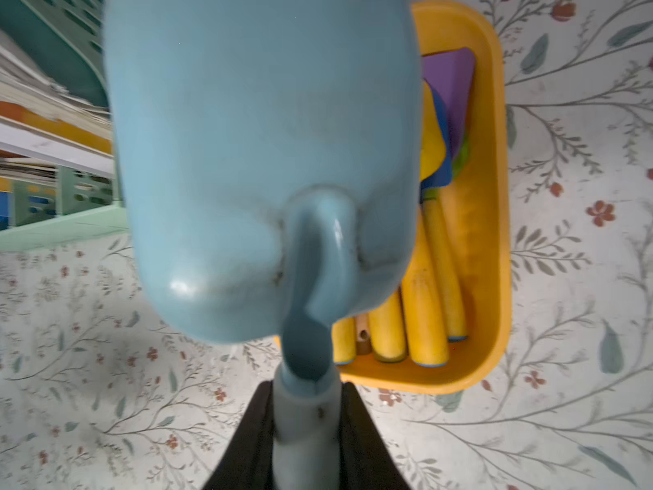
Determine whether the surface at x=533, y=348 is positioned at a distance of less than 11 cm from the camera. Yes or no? no
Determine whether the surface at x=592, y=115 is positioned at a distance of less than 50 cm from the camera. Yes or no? yes
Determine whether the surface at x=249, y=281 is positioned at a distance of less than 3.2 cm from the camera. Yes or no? no
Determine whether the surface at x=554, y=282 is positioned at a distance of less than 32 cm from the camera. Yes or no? yes
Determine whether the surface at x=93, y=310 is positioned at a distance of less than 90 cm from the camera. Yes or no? yes
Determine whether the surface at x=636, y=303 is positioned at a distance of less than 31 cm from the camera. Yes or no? yes
